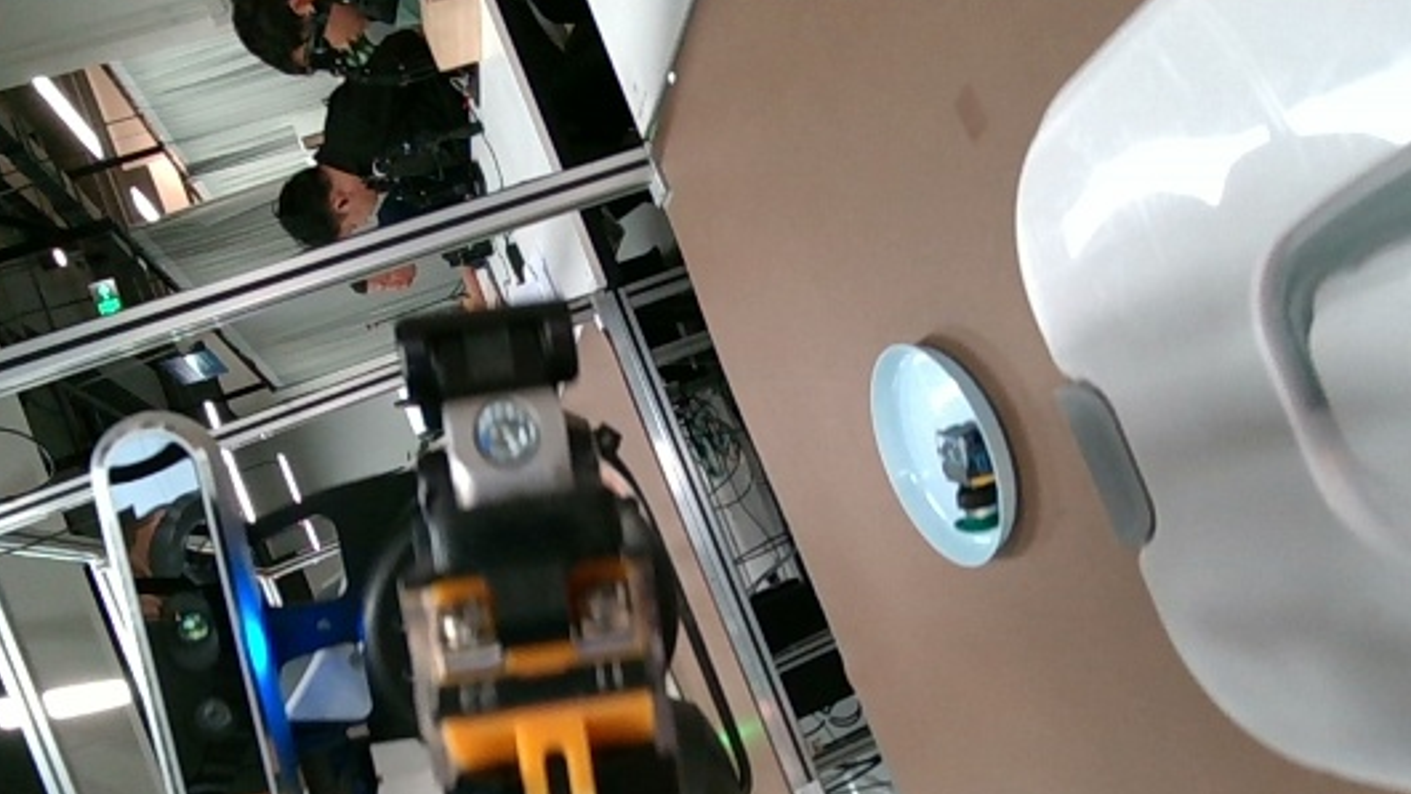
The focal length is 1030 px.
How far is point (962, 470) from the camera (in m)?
0.772
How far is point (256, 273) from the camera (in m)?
1.185
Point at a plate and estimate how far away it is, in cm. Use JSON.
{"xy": [927, 400], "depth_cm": 81.5}
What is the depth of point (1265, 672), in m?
0.334
